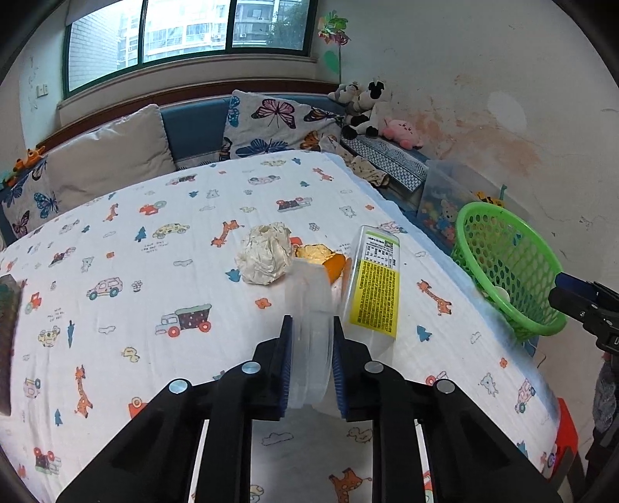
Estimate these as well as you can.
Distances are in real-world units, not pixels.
- dist the spot at pixel 289,92 to the spot at pixel 344,89: 32.6 centimeters
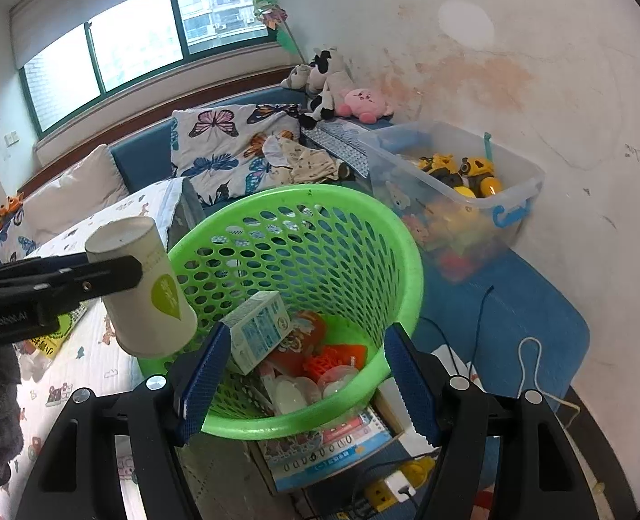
- dist the spot at pixel 494,162 to the spot at pixel 167,176: 128.4 centimeters
